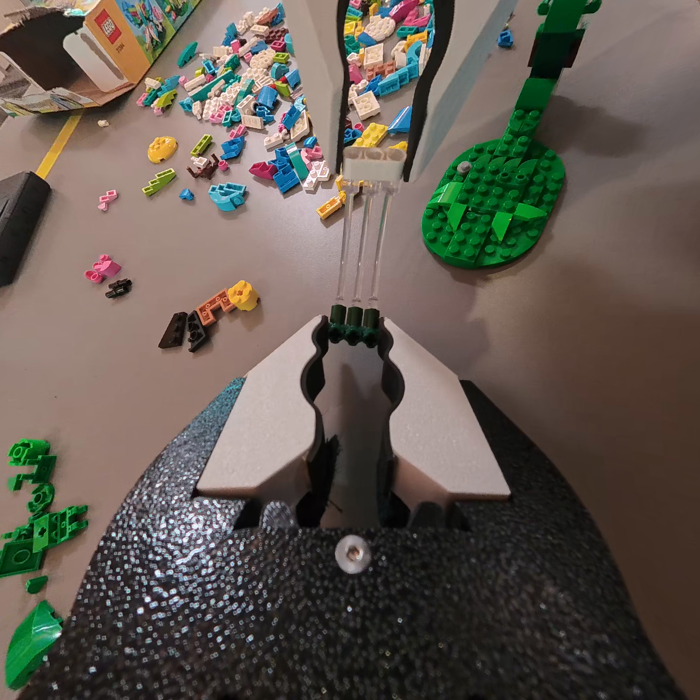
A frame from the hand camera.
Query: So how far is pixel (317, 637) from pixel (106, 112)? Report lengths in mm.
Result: The distance from pixel (317, 637) to pixel (106, 112) is 531 mm.
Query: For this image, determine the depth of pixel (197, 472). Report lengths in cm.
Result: From the viewpoint of this photo, pixel (197, 472) is 6.7 cm away.
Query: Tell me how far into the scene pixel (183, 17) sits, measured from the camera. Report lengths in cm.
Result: In camera coordinates, pixel (183, 17) has a depth of 38.6 cm.
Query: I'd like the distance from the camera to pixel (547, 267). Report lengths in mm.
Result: From where the picture was taken, pixel (547, 267) is about 150 mm away.
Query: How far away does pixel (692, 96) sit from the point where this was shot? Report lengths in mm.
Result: Seen from the camera, pixel (692, 96) lies at a depth of 163 mm.
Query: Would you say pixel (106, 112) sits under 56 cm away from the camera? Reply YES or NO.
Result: YES
